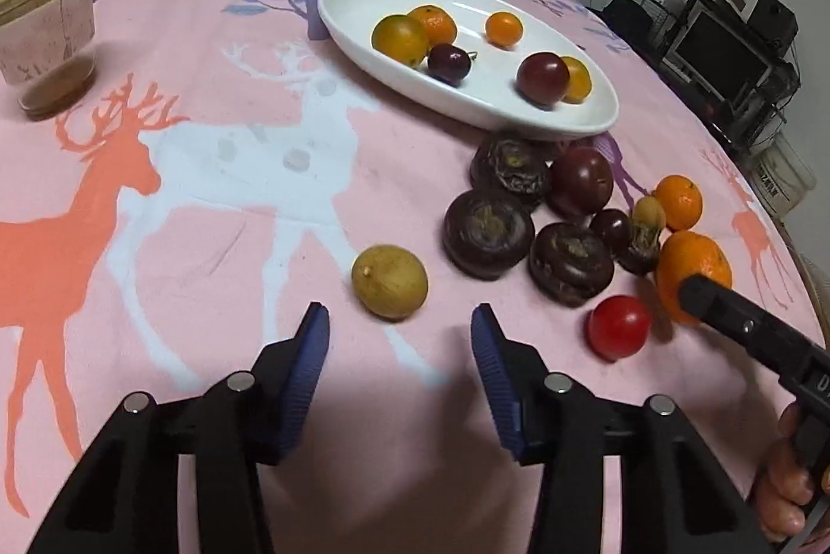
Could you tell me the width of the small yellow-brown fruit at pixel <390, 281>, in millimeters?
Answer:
That'd be about 28 millimetres.
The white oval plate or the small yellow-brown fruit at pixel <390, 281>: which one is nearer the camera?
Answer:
The small yellow-brown fruit, it seems.
